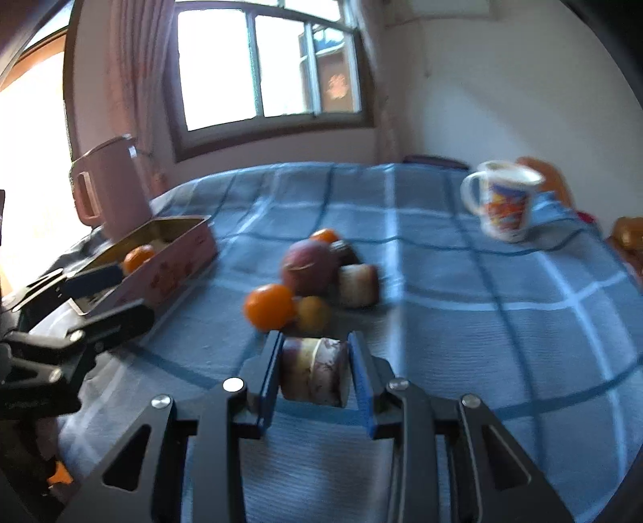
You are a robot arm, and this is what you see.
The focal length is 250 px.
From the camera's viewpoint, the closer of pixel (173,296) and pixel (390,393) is pixel (390,393).
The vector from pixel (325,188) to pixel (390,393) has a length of 38.3 cm.
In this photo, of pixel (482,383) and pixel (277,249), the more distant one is pixel (277,249).
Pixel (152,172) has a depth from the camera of 89.0 cm.
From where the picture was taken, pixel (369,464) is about 9.6 cm away.
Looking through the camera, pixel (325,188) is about 40.6 cm away.
